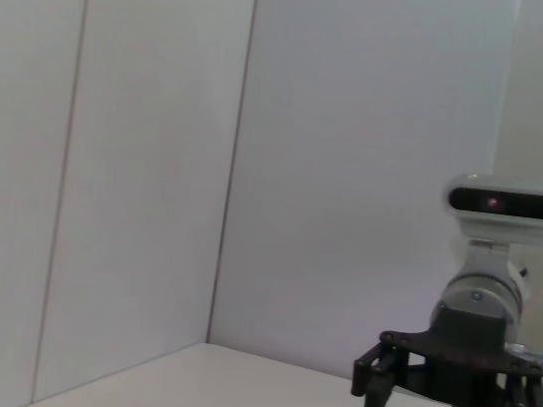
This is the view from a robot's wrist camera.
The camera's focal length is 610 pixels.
Input: how far away is pixel [169, 112] from the camera in this shot
Report lengths in millimetres.
Output: 793 millimetres
Input: Estimate how far from the lens pixel [352, 206] is. Report lengths in millimetres.
Output: 945 millimetres
Input: Pixel [124, 203] or pixel [181, 197], which one's closer?
Output: Pixel [124, 203]
